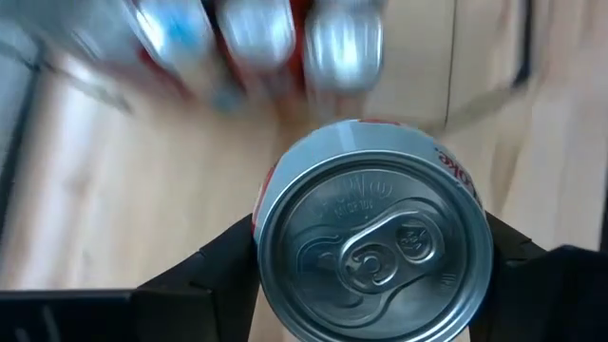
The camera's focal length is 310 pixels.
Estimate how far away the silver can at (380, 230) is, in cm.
7.6
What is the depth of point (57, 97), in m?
0.397
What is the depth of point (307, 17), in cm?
22.8
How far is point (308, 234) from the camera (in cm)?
7.9
